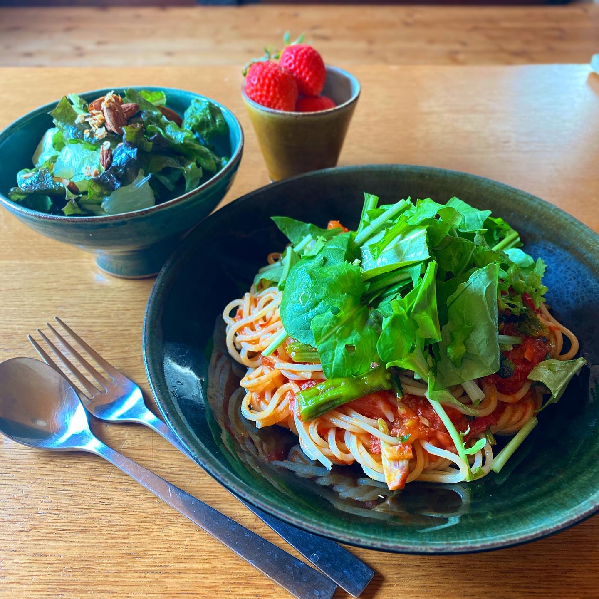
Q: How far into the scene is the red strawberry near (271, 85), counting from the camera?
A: 45.1 centimeters
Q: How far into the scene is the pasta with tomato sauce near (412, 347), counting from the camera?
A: 32.2 centimeters
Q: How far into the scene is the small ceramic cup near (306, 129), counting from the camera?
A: 45.1 centimeters
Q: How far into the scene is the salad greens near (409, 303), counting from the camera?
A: 32.0 centimeters
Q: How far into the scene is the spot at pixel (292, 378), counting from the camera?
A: 36.6 centimeters
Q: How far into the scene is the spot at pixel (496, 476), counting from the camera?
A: 33.3 centimeters
